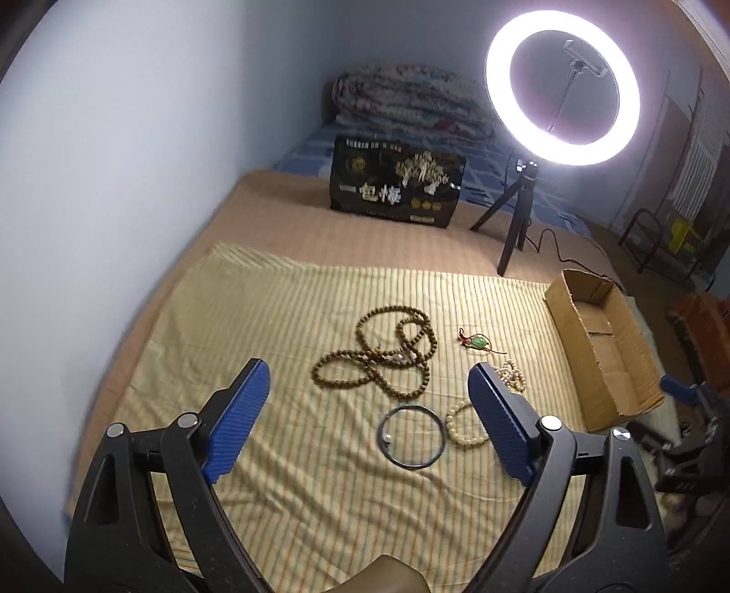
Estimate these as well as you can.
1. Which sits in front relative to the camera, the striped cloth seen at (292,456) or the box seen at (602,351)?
The striped cloth is closer to the camera.
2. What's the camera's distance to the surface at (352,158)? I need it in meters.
Its depth is about 0.448 meters.
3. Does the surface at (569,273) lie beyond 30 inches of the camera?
no
